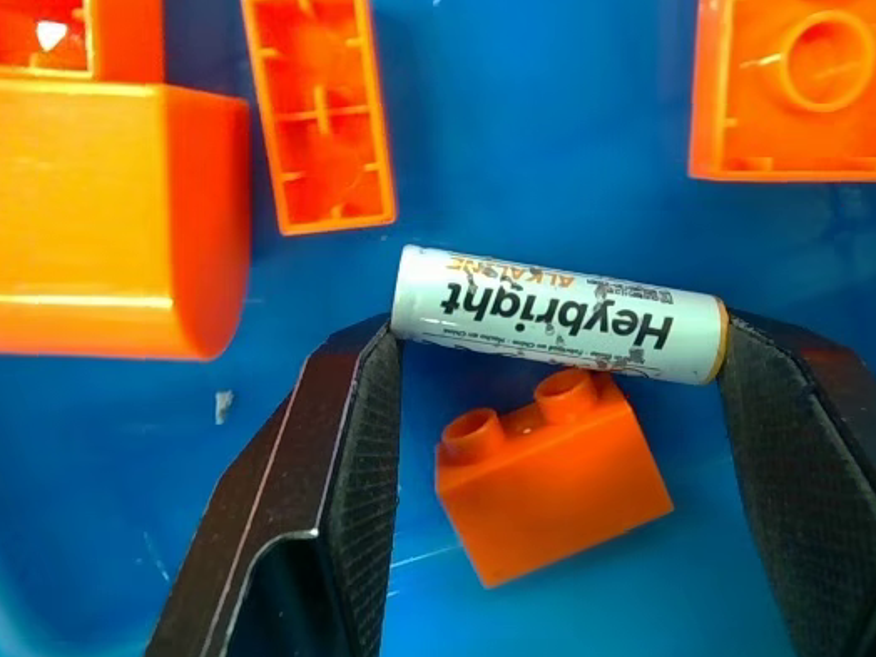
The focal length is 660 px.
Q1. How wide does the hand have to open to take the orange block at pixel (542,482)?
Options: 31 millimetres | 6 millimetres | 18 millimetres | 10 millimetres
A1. 31 millimetres

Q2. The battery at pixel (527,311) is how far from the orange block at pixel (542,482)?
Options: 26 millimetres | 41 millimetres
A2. 26 millimetres

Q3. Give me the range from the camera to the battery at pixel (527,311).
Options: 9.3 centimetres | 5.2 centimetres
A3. 9.3 centimetres

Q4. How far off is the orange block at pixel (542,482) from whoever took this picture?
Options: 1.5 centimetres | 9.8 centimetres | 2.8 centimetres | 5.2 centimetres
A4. 9.8 centimetres

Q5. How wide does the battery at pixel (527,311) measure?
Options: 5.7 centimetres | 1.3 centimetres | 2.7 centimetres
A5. 1.3 centimetres

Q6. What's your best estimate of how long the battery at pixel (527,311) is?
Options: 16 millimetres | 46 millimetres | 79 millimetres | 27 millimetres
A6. 46 millimetres

